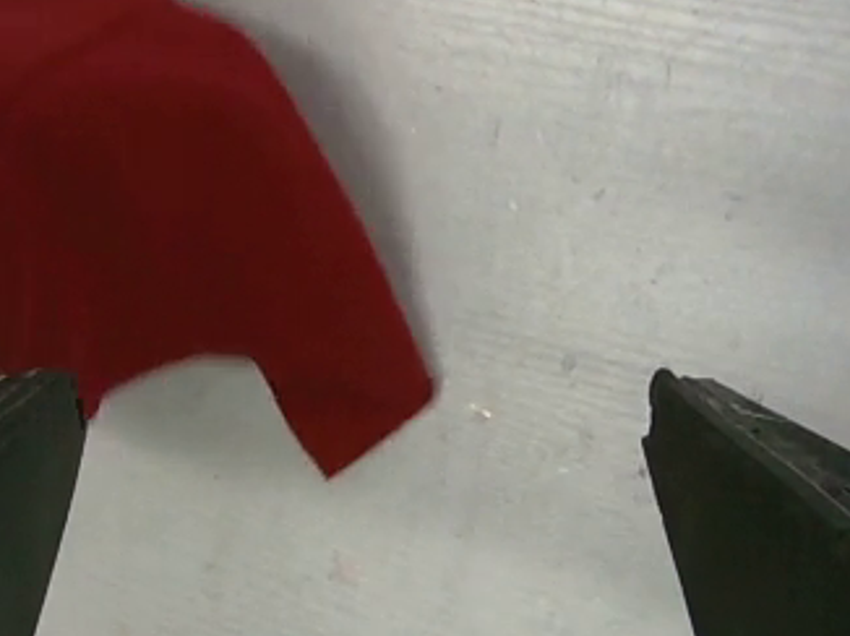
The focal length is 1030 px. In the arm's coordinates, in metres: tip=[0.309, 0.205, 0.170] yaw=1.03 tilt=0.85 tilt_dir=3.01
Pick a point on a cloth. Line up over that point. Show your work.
Cloth: pixel (165, 204)
Where the gripper would land: (589, 214)
Gap right in the picture ≈ -0.117 m
Gap up in the picture ≈ 0.002 m
Picture right, in the arm's axes = (cos(yaw), sin(yaw)) = (cos(1.03), sin(1.03)) = (0.515, 0.857)
Picture up, in the arm's axes = (-sin(yaw), cos(yaw)) = (-0.857, 0.515)
Move = gap right × picture right + gap up × picture up = -0.117 × (0.515, 0.857) + 0.002 × (-0.857, 0.515) = (-0.062, -0.099) m
Target = tip + move = (0.309, 0.205) + (-0.062, -0.099) = (0.247, 0.106) m
Distance to move = √((-0.062)² + (-0.099)²) = 0.117 m
Lined up already (within 0.02 m)? 0.117 ≥ 0.02, so no
